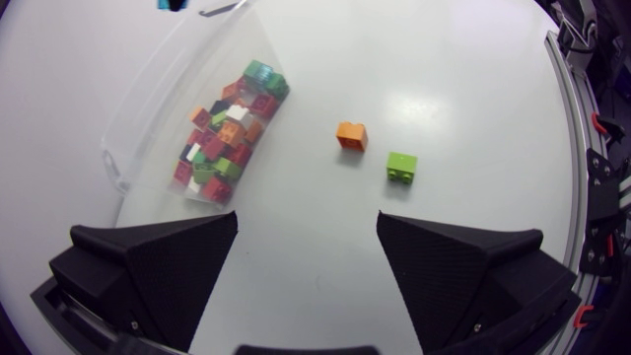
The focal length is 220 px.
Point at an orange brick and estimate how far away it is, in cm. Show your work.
Location: (351, 136)
Edges: (337, 132), (366, 138)
Size in the image = √((366 - 337)² + (138 - 132)²) = 30 px
Real size ≈ 3.5 cm
Distance = focal length × real size / size in the image = 220 × 3.5 / 30 = 25.7 cm
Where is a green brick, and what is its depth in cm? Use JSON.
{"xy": [401, 162], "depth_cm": 21.9}
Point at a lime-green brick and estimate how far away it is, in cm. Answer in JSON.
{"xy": [202, 168], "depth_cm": 25.9}
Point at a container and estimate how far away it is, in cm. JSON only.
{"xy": [213, 62], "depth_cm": 21.1}
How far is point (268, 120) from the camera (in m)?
0.345
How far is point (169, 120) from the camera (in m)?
0.189
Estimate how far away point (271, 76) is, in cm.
31.2
